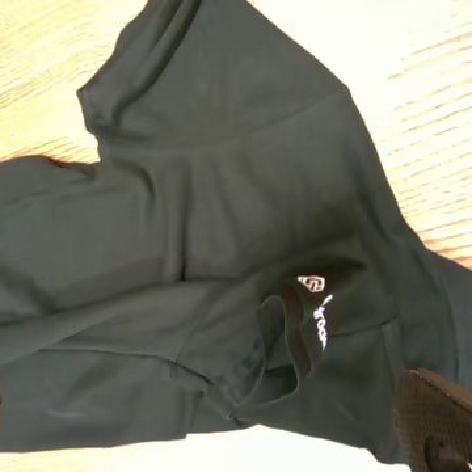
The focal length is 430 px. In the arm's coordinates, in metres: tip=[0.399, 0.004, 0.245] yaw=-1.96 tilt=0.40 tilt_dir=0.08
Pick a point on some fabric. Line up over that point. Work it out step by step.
Fabric: at (96, 279)
Going straight down, the gripper lands at: (256, 253)
Offset right in the image ≈ -0.140 m
Offset up in the image ≈ -0.027 m
Image right, in the arm's axes = (cos(yaw), sin(yaw)) = (cos(-1.96), sin(-1.96)) = (-0.379, -0.925)
Image up, in the arm's axes = (-sin(yaw), cos(yaw)) = (0.925, -0.379)
Move = offset right × image right + offset up × image up = -0.140 × (-0.379, -0.925) + (-0.027) × (0.925, -0.379) = (0.028, 0.140) m
Target = tip + move = (0.399, 0.004) + (0.028, 0.140) = (0.427, 0.144) m
Length of the move = √(0.028² + 0.140²) = 0.143 m
Already lined up (within 0.02 m)? 0.143 ≥ 0.02, so no
